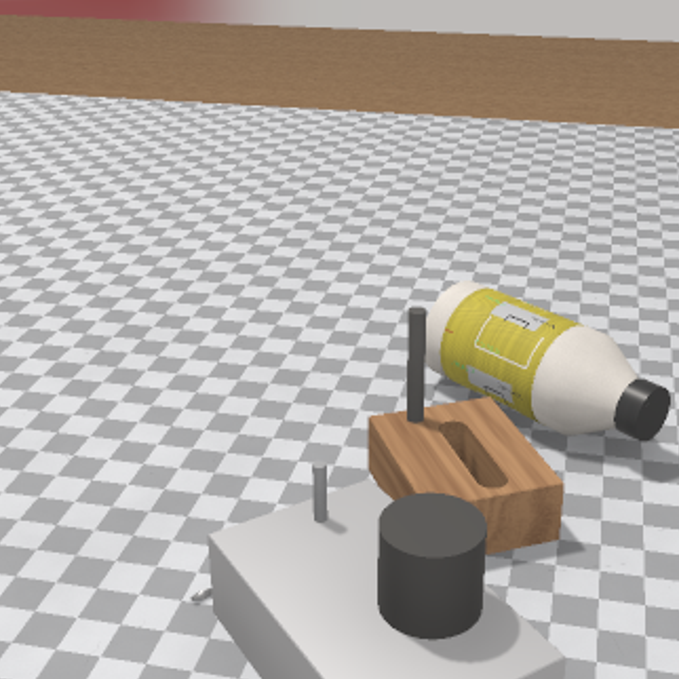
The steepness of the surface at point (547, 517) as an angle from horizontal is 90 degrees.
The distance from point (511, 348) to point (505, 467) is 9.4 cm.
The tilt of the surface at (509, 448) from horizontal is 0 degrees.
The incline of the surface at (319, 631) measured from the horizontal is 0 degrees.
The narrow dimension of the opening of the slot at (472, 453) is 1.5 cm.
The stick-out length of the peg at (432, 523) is 3.6 cm.
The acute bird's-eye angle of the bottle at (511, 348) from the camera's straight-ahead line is 41 degrees.
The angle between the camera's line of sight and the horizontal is 26 degrees.
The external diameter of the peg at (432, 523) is 3.9 cm.
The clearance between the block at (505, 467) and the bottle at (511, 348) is 2.1 cm.
